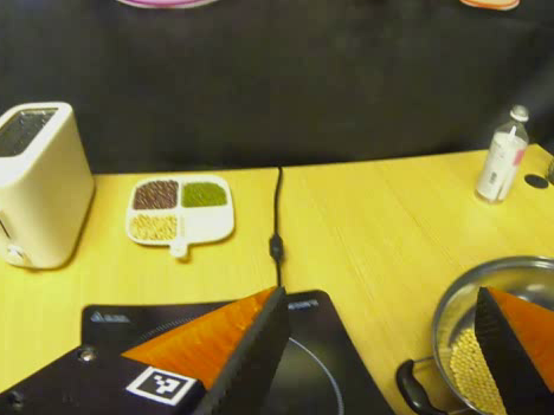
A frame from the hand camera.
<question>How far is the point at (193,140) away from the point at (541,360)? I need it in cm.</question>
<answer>56.4 cm</answer>
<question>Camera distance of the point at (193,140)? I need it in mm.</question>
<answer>581 mm</answer>
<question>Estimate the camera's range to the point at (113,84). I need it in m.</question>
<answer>0.494 m</answer>
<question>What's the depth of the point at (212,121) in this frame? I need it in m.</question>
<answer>0.560 m</answer>
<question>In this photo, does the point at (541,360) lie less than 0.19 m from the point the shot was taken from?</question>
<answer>yes</answer>
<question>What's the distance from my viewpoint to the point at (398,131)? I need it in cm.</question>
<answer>62.5 cm</answer>
